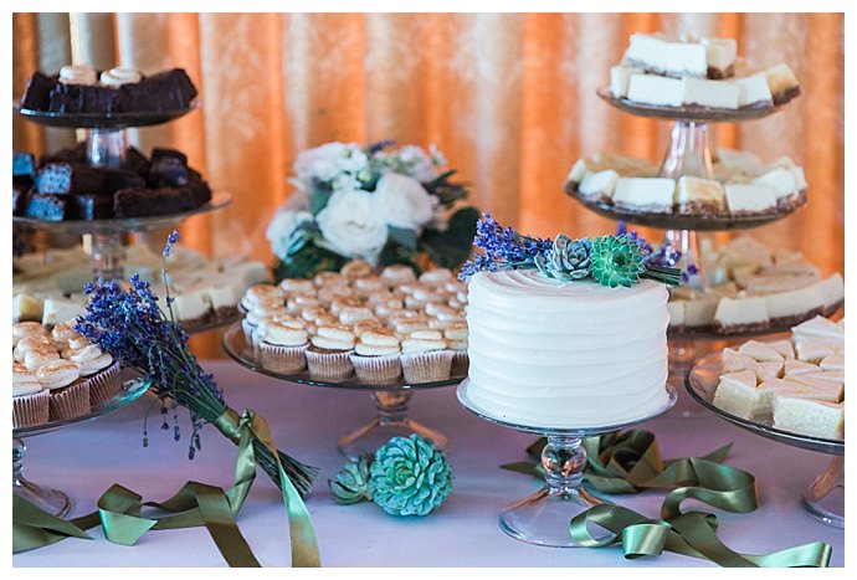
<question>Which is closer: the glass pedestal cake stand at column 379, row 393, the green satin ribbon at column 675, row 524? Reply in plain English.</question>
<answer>That would be the green satin ribbon.</answer>
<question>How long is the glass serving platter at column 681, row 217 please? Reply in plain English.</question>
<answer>Approximately 0.27m.</answer>
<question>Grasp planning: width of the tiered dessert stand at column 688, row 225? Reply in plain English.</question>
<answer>Approximately 0.30m.</answer>
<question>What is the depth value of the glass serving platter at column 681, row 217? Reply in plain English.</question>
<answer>The glass serving platter at column 681, row 217 sits about 2.12m away.</answer>
